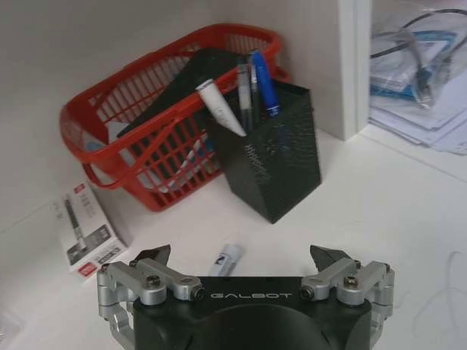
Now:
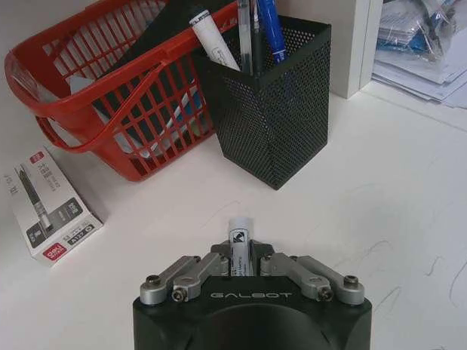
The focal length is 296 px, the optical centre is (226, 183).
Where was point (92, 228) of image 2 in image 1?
[118, 251]
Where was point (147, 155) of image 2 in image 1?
[165, 190]
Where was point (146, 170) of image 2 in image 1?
[165, 202]
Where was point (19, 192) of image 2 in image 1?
[63, 218]
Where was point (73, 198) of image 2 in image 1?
[105, 225]
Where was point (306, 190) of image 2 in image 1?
[298, 225]
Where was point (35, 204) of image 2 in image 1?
[75, 229]
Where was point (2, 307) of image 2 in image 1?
[45, 313]
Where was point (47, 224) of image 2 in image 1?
[83, 246]
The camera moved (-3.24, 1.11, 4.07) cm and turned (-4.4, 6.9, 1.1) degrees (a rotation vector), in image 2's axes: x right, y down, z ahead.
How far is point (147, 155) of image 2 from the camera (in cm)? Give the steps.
Same point in image 1: (165, 190)
Lens distortion: small
Corrected for the turn = (165, 190) rotated by (4.4, -6.9, -1.1) degrees = (127, 169)
Shift in x = 127 - 147 = -20 px
Pixels from centre = 127 - 226 = -99 px
Depth = (focal length · move right - pixels from centre · move ahead) / shift = (296 · (-3.24) - (-99) · 4.07) / (-20) = (-959.04 - (-402.93)) / (-20) = -556.11 / (-20) = 27.8 cm
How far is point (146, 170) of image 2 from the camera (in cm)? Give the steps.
Same point in image 1: (165, 202)
Lens distortion: small
Corrected for the turn = (165, 202) rotated by (4.4, -6.9, -1.1) degrees = (127, 181)
Shift in x = 127 - 146 = -19 px
Pixels from centre = 127 - 226 = -99 px
Depth = (focal length · move right - pixels from centre · move ahead) / shift = (296 · (-3.24) - (-99) · 4.07) / (-19) = (-959.04 - (-402.93)) / (-19) = -556.11 / (-19) = 29.3 cm
